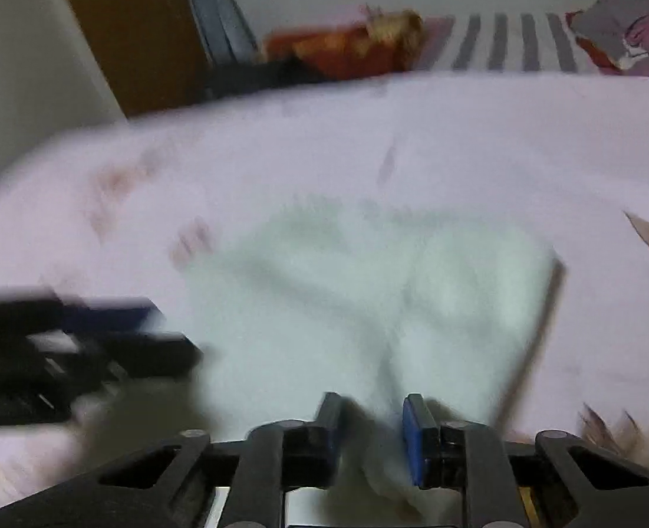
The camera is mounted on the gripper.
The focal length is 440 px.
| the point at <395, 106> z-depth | 397 mm |
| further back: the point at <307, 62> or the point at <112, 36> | The point at <112, 36> |
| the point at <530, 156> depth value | 286 mm |
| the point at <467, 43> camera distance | 1262 mm |
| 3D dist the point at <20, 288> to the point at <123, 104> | 2477 mm |
